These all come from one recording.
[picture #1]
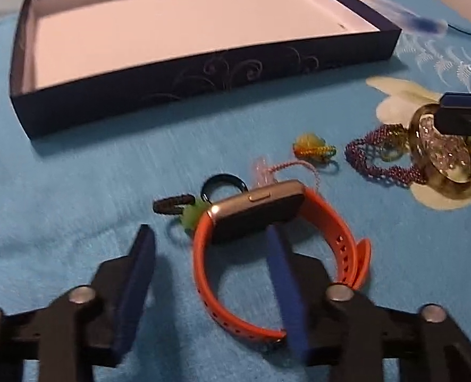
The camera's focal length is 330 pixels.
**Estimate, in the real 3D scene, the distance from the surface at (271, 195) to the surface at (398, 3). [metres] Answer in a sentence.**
The actual distance between the surface at (271, 195) and the surface at (398, 3) is close to 0.413 meters.

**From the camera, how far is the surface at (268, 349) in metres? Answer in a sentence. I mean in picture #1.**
The estimated depth of the surface at (268, 349) from the camera is 0.116 meters.

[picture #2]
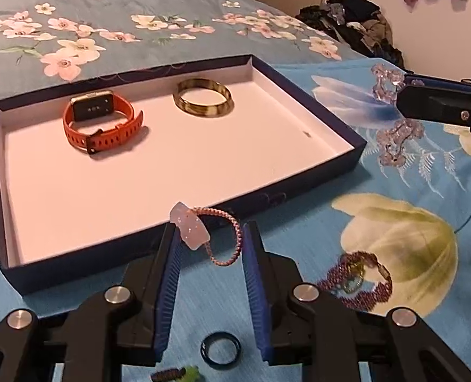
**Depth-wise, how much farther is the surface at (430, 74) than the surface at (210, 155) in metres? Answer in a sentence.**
The front-to-back separation from the surface at (210, 155) back to the surface at (430, 74) is 1.116 meters.

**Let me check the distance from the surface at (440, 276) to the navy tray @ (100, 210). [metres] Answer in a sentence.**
In the real scene, the surface at (440, 276) and the navy tray @ (100, 210) are separated by 0.268 meters, point to point.

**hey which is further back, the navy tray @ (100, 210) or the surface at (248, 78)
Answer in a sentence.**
Looking at the navy tray @ (100, 210) and the surface at (248, 78), the one further back is the surface at (248, 78).

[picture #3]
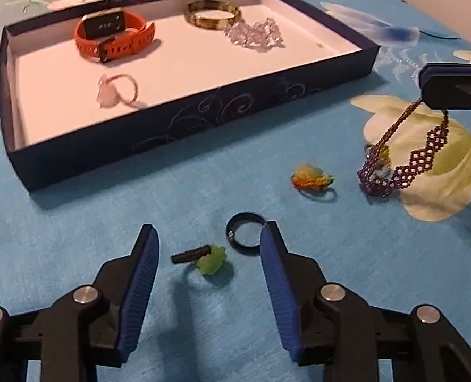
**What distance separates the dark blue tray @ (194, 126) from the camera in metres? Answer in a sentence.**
The dark blue tray @ (194, 126) appears at a camera distance of 0.194 meters.

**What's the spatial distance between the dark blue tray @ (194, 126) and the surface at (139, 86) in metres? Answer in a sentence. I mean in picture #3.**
The segment joining the dark blue tray @ (194, 126) and the surface at (139, 86) has a length of 0.065 meters.

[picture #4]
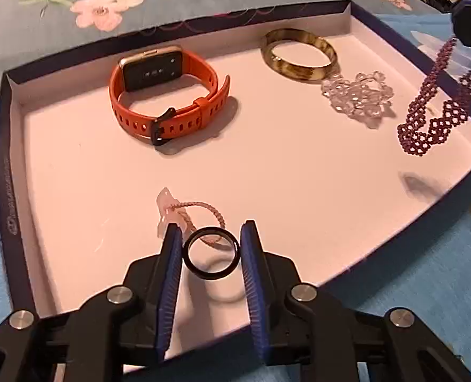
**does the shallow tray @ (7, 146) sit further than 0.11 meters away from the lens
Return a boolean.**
True

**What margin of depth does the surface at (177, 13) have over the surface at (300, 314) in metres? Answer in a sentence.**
The surface at (177, 13) is more remote from the camera than the surface at (300, 314) by 0.309 meters.

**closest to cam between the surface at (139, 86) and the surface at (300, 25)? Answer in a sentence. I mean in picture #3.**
Comparing how far the surface at (139, 86) and the surface at (300, 25) are from the camera, the nearer is the surface at (139, 86).

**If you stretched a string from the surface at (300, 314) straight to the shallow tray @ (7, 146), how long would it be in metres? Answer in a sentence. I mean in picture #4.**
In the real scene, the surface at (300, 314) and the shallow tray @ (7, 146) are separated by 0.156 meters, point to point.

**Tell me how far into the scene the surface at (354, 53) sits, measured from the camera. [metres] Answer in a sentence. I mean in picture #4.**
The distance between the lens and the surface at (354, 53) is 0.253 meters.

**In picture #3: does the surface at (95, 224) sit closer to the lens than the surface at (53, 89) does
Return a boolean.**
True

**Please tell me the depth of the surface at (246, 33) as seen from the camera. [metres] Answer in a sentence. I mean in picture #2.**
The camera is separated from the surface at (246, 33) by 0.768 meters.

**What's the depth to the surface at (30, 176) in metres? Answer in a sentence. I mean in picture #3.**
The scene depth at the surface at (30, 176) is 0.148 meters.

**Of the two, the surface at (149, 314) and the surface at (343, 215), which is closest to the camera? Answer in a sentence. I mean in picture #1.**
Depth-wise, of the surface at (149, 314) and the surface at (343, 215), the nearer is the surface at (149, 314).

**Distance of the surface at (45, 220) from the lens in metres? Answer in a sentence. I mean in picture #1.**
As far as I can tell, the surface at (45, 220) is 0.133 meters from the camera.

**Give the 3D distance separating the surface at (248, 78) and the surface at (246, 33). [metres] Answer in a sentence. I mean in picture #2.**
Between the surface at (248, 78) and the surface at (246, 33), the distance is 0.469 meters.

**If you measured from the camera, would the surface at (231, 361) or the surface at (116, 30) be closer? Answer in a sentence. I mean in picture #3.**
The surface at (231, 361) and the surface at (116, 30) differ in depth, and the closer of them is the surface at (231, 361).

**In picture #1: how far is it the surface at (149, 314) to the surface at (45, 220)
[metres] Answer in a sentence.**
The surface at (149, 314) and the surface at (45, 220) sit about 0.065 meters from each other.

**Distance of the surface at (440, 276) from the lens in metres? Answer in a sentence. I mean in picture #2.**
The scene depth at the surface at (440, 276) is 0.222 meters.

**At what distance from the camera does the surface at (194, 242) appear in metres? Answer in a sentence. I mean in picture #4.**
The distance between the lens and the surface at (194, 242) is 0.147 meters.

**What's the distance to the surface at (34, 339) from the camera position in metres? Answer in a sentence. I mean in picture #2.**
The surface at (34, 339) appears at a camera distance of 0.062 meters.

